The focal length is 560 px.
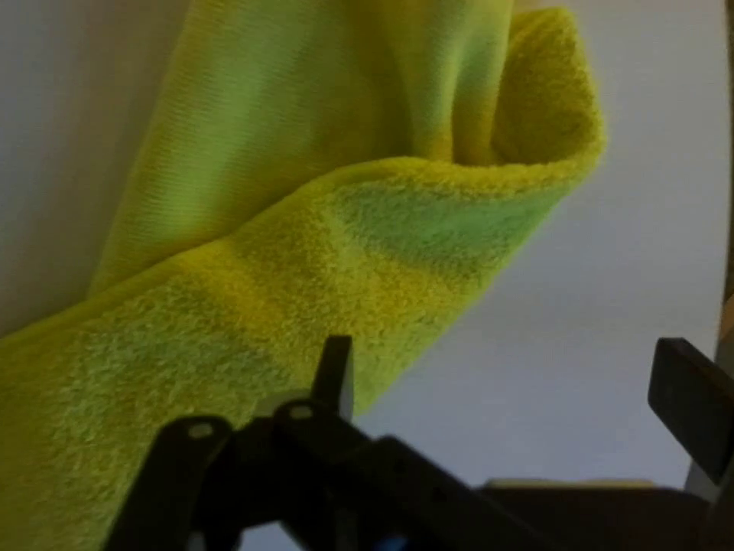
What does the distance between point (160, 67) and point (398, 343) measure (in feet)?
0.394

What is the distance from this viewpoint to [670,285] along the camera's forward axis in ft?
0.907

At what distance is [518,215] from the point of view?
0.198 meters

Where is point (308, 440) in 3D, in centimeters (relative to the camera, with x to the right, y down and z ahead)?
(-1.1, 3.1, 10.7)

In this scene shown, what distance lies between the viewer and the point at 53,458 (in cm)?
19.9

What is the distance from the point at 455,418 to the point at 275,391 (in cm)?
10.8

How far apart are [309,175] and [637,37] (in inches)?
5.53

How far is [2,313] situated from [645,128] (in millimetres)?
255

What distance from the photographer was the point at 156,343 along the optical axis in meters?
0.193

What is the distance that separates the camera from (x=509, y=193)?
0.189 m

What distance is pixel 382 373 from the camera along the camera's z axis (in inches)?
8.28

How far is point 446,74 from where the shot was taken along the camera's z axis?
0.606ft

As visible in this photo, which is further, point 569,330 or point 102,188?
point 569,330

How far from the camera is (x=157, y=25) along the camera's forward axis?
17.1 centimetres

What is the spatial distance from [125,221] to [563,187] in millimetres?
148

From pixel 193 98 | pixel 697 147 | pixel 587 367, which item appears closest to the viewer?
pixel 193 98

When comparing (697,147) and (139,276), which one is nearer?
(139,276)

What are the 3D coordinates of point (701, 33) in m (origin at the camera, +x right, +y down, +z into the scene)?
(0.136, -0.099, 0.222)

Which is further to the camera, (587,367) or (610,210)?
(587,367)

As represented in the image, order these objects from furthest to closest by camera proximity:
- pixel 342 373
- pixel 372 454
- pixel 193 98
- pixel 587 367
pixel 587 367
pixel 193 98
pixel 342 373
pixel 372 454

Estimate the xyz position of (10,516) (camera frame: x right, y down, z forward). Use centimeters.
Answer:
(-12.6, 8.5, 20.6)

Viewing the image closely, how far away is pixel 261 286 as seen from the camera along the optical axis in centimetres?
19.3

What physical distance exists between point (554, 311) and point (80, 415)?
200 mm
